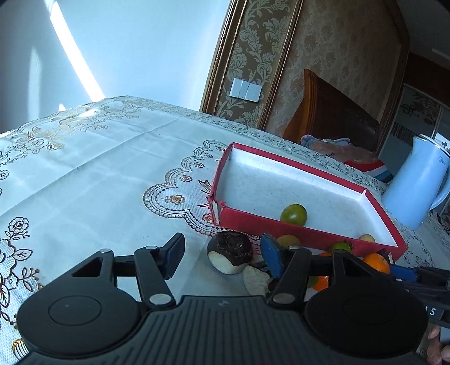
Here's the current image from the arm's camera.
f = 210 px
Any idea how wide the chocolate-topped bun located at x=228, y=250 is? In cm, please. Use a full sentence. A gripper closing on the chocolate-topped bun located at x=228, y=250 needs an opening of about 4.0 cm.
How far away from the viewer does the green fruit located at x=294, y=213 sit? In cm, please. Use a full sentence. The z-distance from the camera to the green fruit located at x=294, y=213 is 24.1 cm.
